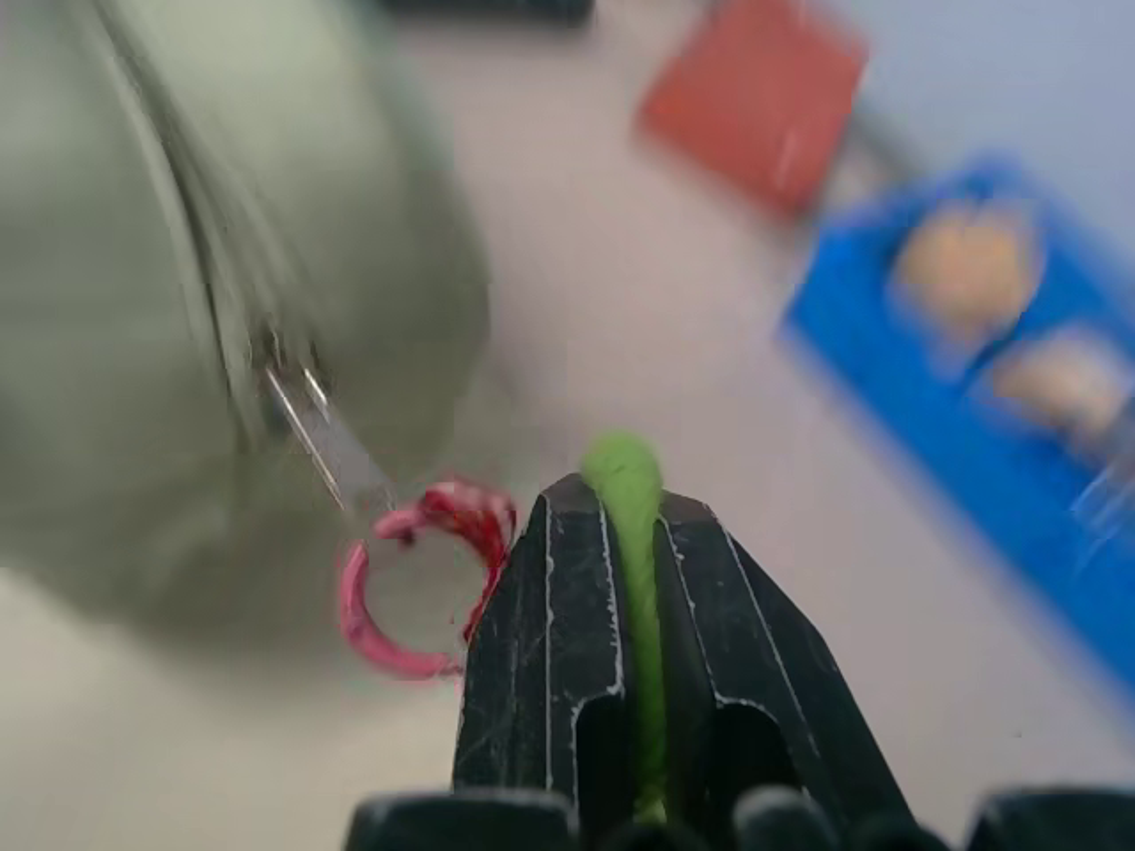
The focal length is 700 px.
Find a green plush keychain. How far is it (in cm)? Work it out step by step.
Position in the image: (621, 495)
Opposite edges: (615, 434), (667, 757)
Size in pixels = sqrt((667 - 615)**2 + (757 - 434)**2) = 327 px
Real size ~ 3.5 cm
Distance = focal length * real size / size in pixels = 700 * 3.5 / 327 = 7.5 cm
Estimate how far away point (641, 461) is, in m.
0.082
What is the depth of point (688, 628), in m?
0.065
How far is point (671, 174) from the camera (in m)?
0.426
